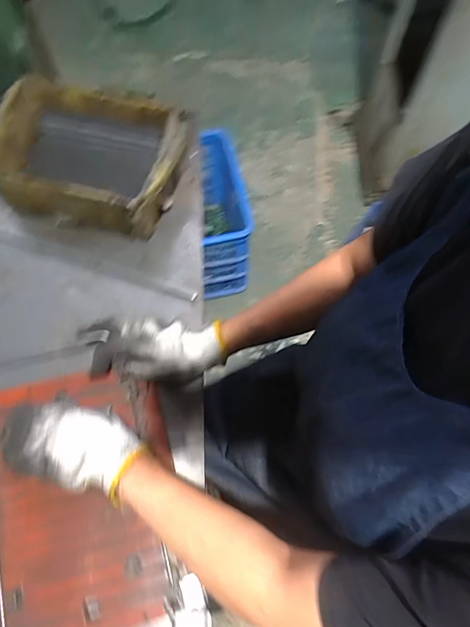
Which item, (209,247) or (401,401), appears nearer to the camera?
(401,401)

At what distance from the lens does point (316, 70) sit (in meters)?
1.699

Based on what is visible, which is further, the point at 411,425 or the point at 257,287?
the point at 257,287

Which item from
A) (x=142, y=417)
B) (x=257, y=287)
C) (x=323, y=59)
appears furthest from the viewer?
(x=323, y=59)

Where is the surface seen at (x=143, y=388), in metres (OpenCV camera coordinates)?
(-0.116, 0.100, 0.433)

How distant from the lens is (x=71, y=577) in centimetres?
33.0

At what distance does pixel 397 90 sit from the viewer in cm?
141.5

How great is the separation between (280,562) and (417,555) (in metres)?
0.106

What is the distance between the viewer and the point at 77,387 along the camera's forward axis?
0.441m

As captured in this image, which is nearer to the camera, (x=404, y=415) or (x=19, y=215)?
(x=404, y=415)

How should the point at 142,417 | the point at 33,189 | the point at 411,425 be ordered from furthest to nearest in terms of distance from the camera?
the point at 33,189 > the point at 142,417 > the point at 411,425

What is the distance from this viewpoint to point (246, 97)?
1.718 metres

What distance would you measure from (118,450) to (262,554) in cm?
18.5

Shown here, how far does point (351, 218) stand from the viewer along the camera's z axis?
1458 mm

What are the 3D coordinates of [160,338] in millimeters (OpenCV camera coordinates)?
(-87, 37, 415)

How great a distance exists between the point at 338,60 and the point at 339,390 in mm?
1749

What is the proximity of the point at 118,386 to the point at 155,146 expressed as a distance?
14.01 inches

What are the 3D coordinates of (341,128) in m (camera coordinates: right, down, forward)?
(0.424, -0.692, 1.679)

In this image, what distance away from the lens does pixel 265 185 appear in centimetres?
155.9

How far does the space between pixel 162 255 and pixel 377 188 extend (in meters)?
1.133

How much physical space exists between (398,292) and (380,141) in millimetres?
1383

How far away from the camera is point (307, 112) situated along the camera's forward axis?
173.7cm

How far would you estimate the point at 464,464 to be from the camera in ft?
0.552
